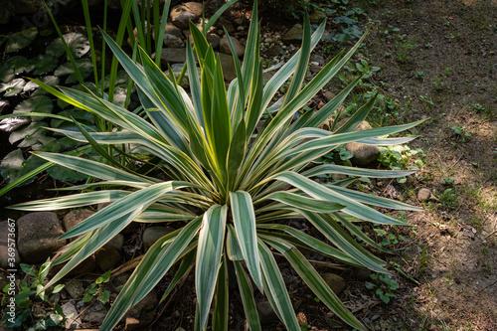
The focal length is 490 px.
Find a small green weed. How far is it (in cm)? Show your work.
Pixel: (383, 286)
Edge pixels: (370, 275), (395, 295)
Size in the image = sqrt((395 - 370)^2 + (295 - 275)^2) = 32 px
Real size ≈ 7.8 cm
Depth = focal length * real size / size in the image = 490 * 7.8 / 32 = 119.4 cm
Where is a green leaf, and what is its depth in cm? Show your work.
Pixel: (209, 257)
Edge pixels: (201, 328), (216, 205)
Size in the image = sqrt((216 - 201)^2 + (328 - 205)^2) = 124 px
Real size ≈ 23.8 cm
Depth = focal length * real size / size in the image = 490 * 23.8 / 124 = 94.0 cm
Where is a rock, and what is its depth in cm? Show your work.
Pixel: (39, 236)
Edge pixels: (28, 262), (48, 212)
Size in the image = sqrt((48 - 28)^2 + (262 - 212)^2) = 54 px
Real size ≈ 13.5 cm
Depth = focal length * real size / size in the image = 490 * 13.5 / 54 = 122.5 cm
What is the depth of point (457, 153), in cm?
154.7
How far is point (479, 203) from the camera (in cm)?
139.4
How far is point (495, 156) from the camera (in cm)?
153.0
